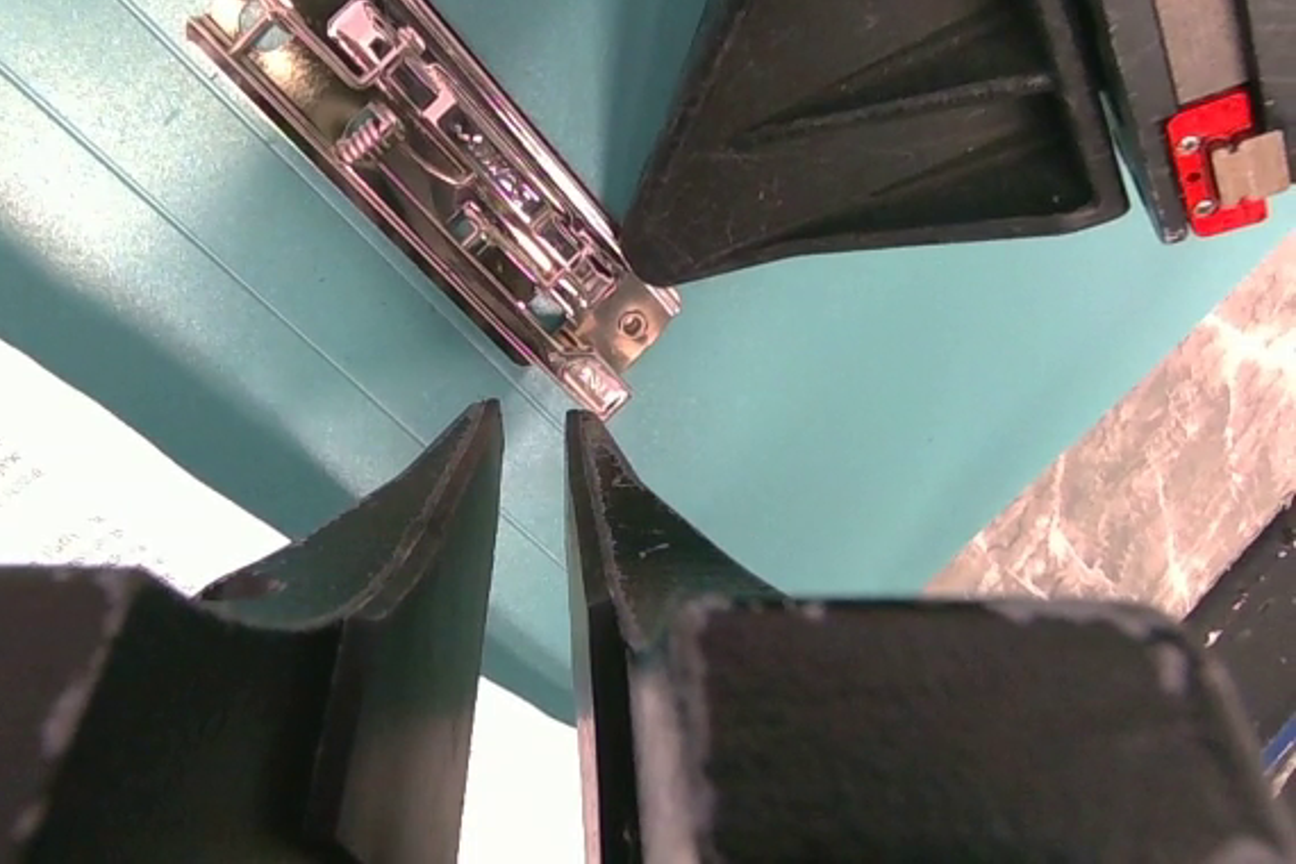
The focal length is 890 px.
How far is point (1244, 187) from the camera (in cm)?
10.3
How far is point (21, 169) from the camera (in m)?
0.14
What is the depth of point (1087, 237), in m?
0.20
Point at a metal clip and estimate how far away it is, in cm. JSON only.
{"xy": [319, 28], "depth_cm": 14.5}
